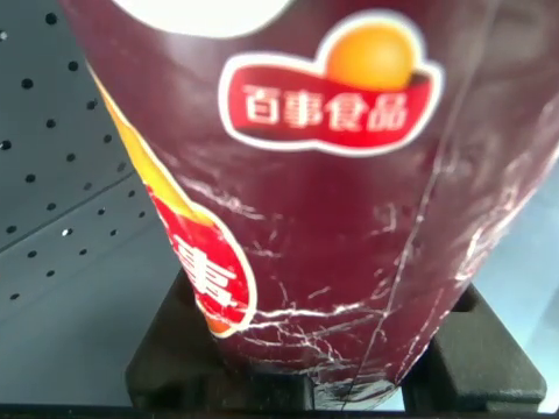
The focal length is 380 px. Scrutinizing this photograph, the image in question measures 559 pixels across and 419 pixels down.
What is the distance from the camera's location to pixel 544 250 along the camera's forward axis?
30.9 centimetres

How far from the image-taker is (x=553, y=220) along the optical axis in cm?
33.0

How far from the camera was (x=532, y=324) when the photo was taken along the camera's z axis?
0.870ft

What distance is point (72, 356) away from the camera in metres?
0.235

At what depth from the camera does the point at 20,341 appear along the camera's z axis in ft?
0.782
